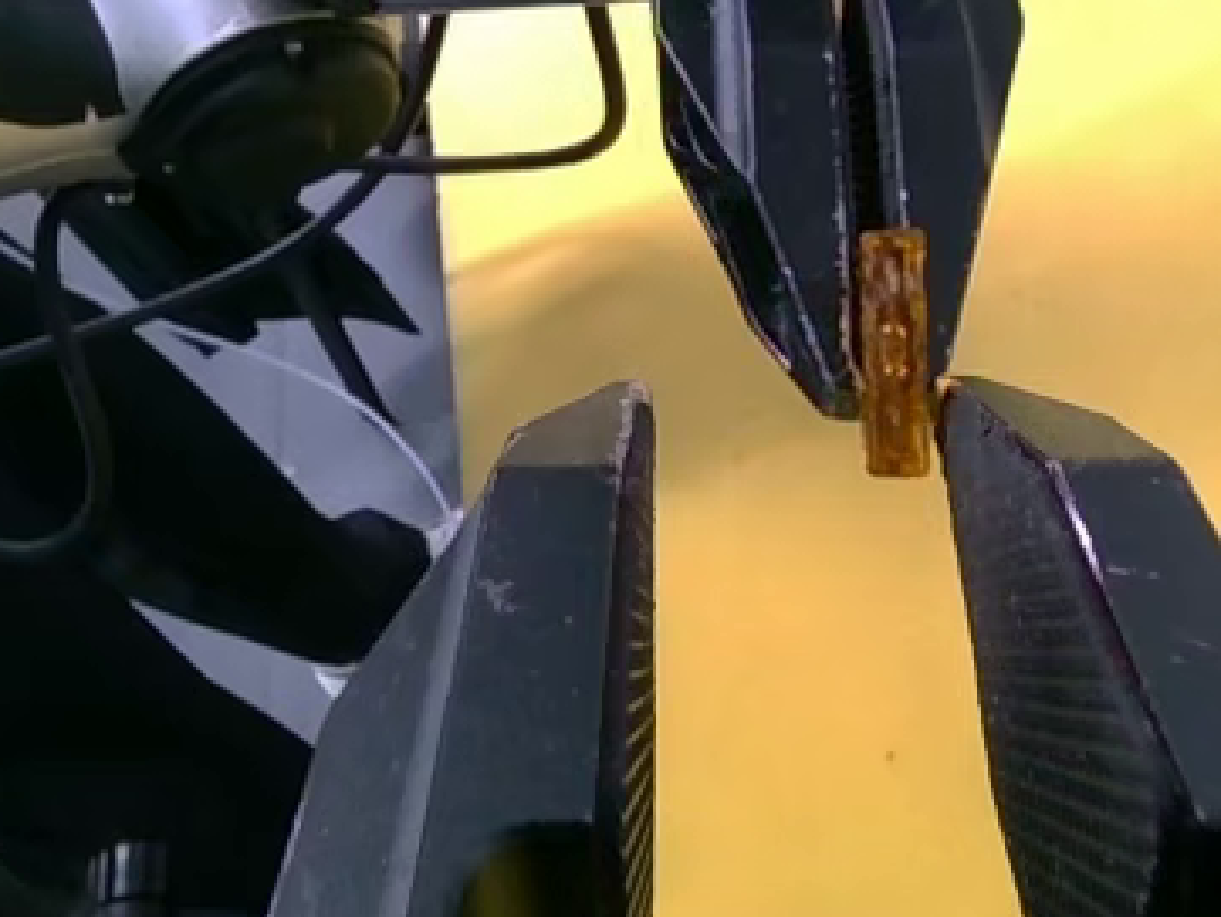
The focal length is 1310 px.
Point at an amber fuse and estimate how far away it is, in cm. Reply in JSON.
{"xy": [897, 356], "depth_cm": 10.3}
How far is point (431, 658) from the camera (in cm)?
6.6
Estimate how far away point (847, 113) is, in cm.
12.6
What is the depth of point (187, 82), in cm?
28.8
